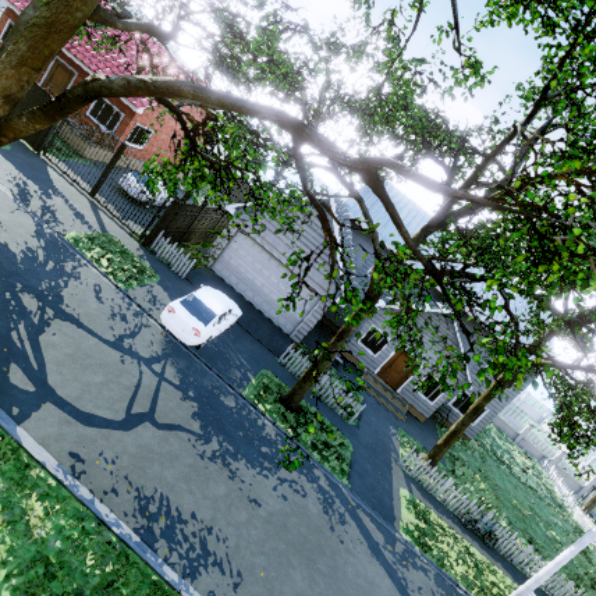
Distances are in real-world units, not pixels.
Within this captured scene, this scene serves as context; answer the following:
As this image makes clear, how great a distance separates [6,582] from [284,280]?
15.3 metres

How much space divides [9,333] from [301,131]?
879cm

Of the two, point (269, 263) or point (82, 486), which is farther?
point (269, 263)

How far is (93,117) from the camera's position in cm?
2483

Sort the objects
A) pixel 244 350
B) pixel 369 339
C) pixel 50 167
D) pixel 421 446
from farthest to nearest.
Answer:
pixel 369 339 > pixel 421 446 > pixel 50 167 > pixel 244 350

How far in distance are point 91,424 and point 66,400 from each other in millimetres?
770

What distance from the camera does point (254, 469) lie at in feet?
40.0

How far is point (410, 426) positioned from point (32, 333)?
60.6ft

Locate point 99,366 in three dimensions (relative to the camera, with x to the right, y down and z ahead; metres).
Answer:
(-5.07, 1.75, 11.33)

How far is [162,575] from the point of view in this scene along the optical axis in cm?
800

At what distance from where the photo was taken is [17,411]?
871 cm

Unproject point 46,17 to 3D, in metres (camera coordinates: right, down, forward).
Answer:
(-2.87, -3.20, 4.97)

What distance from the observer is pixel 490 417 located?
89.7ft

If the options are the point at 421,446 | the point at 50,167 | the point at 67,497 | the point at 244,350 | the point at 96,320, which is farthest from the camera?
the point at 421,446

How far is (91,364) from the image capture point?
1120 cm

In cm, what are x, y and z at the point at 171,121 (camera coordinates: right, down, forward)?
(-797, -1113, 2776)

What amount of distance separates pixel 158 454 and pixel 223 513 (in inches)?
78.5

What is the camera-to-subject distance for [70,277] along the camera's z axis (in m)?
13.7

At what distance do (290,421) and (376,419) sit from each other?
6.67 metres

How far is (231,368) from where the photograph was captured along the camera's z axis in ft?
52.2

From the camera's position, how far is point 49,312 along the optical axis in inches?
461

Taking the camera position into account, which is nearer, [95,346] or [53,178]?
[95,346]

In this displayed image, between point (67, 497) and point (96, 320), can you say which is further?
point (96, 320)
